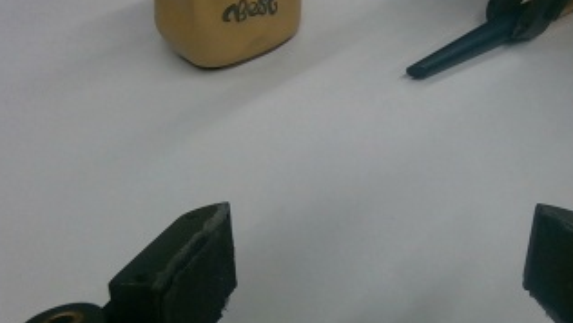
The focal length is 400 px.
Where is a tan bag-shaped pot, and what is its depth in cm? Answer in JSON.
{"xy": [225, 22], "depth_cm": 20.6}
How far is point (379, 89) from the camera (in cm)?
22.6
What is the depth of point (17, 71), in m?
0.225
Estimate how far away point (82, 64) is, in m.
0.230
